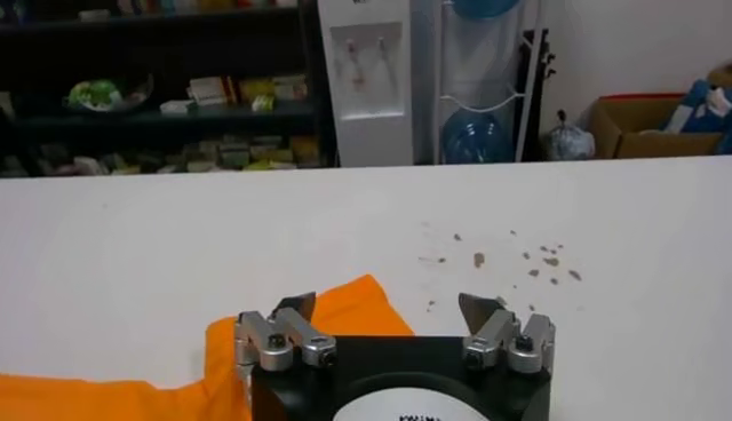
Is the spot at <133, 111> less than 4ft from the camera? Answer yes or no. No.
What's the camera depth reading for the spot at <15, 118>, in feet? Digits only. 5.5
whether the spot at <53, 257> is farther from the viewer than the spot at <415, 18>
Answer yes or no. No.
